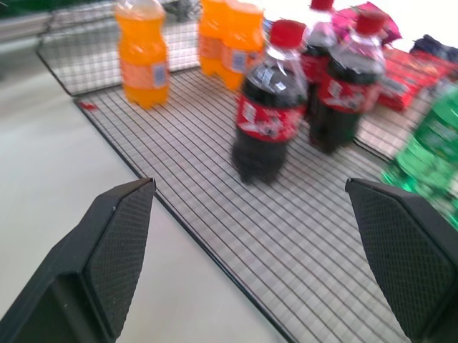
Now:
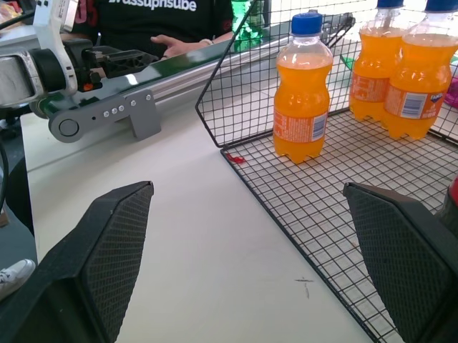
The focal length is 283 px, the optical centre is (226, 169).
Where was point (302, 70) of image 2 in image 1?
[138, 20]
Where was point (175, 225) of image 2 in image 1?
[20, 166]
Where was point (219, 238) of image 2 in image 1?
[66, 173]
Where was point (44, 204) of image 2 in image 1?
out of view
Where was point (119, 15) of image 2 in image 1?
out of view
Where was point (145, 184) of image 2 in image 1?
on the gripper
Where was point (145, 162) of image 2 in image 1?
out of view
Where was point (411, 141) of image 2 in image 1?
hidden
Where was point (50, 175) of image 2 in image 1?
out of view
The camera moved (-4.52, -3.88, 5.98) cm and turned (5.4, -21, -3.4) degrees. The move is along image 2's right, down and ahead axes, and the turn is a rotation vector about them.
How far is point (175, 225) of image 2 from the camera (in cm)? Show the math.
Match in image 1: (20, 166)
Lens distortion: small
With the camera's turn undone = (20, 166) rotated by (-5.4, 21, 3.4) degrees = (149, 184)
Disparity in y = 184 - 225 = -41 px
Pixels from centre = 184 - 169 = 15 px
Depth = (focal length × move down - pixels from centre × move ahead) / disparity = (283 × (-3.88) - 15 × 5.98) / (-41) = (-1098.04 - 89.7) / (-41) = -1187.74 / (-41) = 29.0 cm
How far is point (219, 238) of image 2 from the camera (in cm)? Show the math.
Match in image 1: (66, 173)
Lens distortion: small
With the camera's turn undone = (66, 173) rotated by (-5.4, 21, 3.4) degrees = (183, 192)
Disparity in y = 192 - 238 = -46 px
Pixels from centre = 192 - 169 = 23 px
Depth = (focal length × move down - pixels from centre × move ahead) / disparity = (283 × (-3.88) - 23 × 5.98) / (-46) = (-1098.04 - 137.54) / (-46) = -1235.58 / (-46) = 26.9 cm
